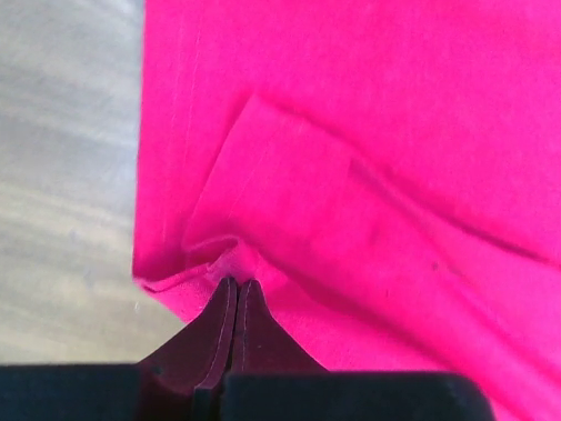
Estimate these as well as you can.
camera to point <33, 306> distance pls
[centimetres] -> 21.4cm
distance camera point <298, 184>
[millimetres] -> 189mm
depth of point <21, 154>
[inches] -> 7.1in
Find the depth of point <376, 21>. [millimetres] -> 167mm
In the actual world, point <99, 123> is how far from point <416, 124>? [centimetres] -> 13.0cm
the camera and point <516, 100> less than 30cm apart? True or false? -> True
